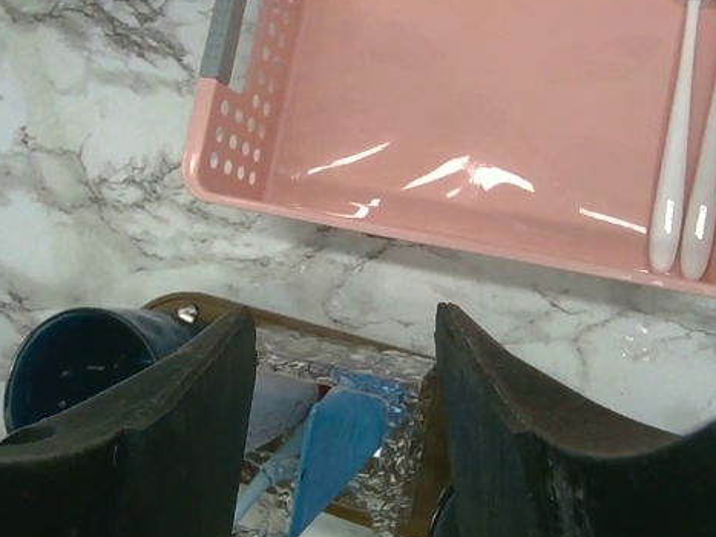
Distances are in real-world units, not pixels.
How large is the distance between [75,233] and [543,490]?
42.6 centimetres

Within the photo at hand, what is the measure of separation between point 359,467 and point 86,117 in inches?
12.83

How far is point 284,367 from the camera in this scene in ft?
0.899

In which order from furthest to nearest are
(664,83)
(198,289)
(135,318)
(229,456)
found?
(198,289) > (664,83) > (135,318) > (229,456)

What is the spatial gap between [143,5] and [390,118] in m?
0.202

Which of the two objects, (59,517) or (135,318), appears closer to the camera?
(59,517)

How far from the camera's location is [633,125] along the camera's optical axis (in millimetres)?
342

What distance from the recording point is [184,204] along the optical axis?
1.326 feet

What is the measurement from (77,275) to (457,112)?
0.921 ft

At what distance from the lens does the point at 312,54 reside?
38.8 cm

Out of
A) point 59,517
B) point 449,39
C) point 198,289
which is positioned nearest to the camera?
point 59,517

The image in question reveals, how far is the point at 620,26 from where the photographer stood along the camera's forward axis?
34.6 centimetres

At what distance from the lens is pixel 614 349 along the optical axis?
34.1 cm

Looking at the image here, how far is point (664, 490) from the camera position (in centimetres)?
4.0

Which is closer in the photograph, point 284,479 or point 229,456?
point 229,456

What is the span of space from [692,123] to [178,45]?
33.3cm

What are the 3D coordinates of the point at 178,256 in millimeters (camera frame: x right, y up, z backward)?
(-120, 8, -403)

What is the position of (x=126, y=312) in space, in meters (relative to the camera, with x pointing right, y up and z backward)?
(-0.113, -0.021, -0.295)

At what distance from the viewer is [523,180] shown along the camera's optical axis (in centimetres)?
35.5

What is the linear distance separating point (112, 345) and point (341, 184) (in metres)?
0.165

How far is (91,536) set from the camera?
6.3 centimetres

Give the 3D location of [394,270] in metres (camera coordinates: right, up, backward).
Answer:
(0.023, -0.001, -0.371)

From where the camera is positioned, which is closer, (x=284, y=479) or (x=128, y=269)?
(x=284, y=479)
